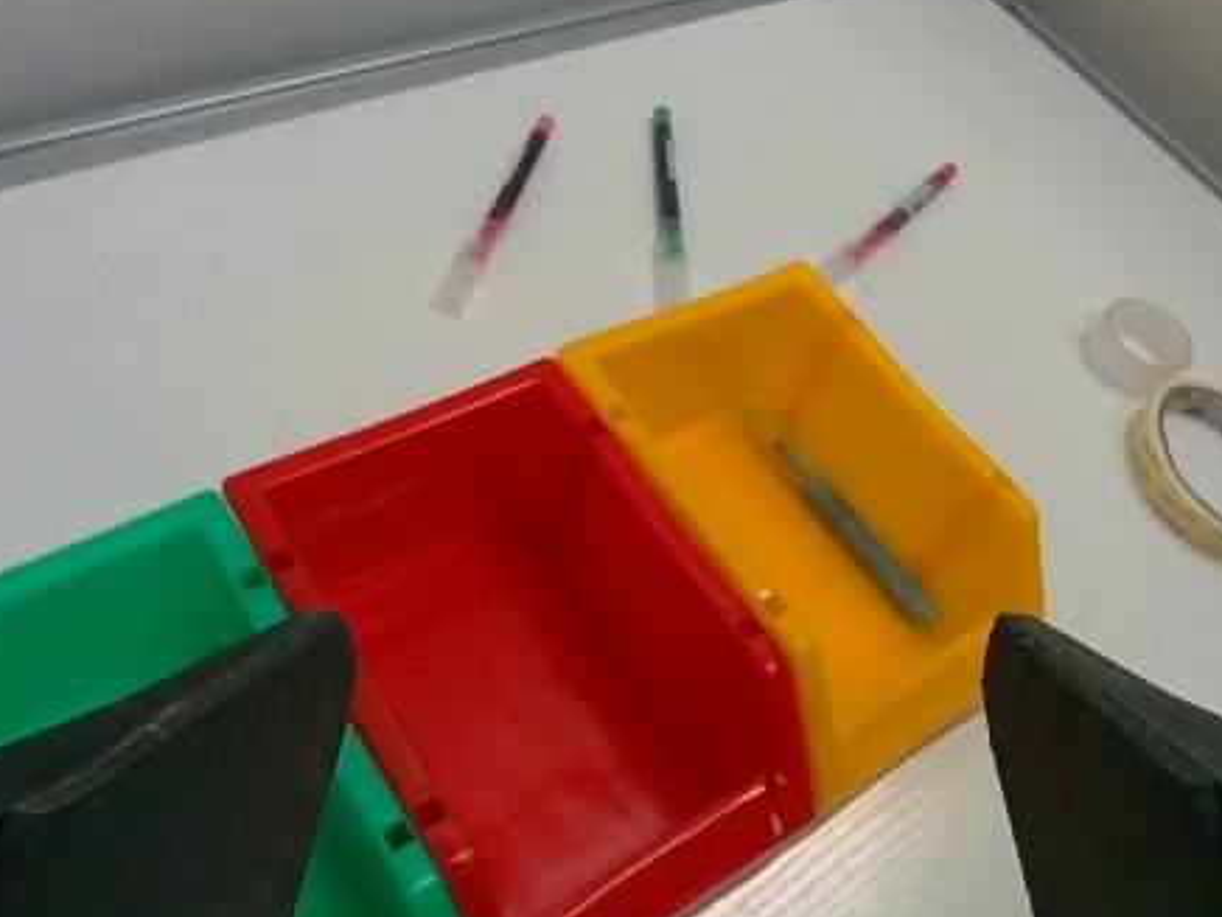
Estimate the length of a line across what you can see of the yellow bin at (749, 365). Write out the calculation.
Real span ≈ 18.1 cm
Opposite edges: (717, 295), (960, 714)
Span in the image = √((960 - 717)² + (714 - 295)²) = 484 px
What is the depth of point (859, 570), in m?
0.459
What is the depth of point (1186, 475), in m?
0.535
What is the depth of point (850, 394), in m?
0.440
